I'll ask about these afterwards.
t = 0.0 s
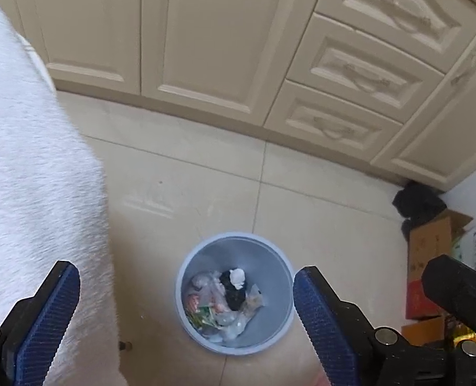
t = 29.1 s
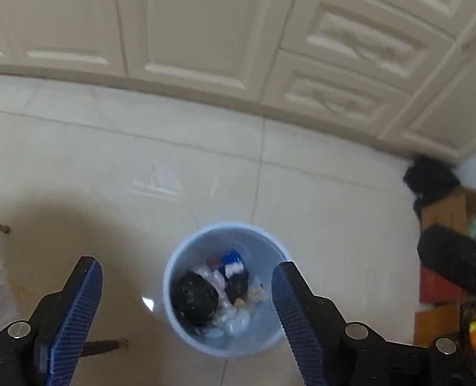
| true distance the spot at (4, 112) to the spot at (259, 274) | 91.9 cm |
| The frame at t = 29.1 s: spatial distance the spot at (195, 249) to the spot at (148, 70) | 53.9 cm |
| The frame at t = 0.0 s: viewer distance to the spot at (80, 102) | 98.7 cm |
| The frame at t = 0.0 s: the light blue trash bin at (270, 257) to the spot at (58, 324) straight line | 61.1 cm |
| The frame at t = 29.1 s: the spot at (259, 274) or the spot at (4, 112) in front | The spot at (259, 274) |
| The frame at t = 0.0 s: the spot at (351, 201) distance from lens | 107.7 cm |
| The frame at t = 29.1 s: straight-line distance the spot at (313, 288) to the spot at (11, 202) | 85.3 cm |
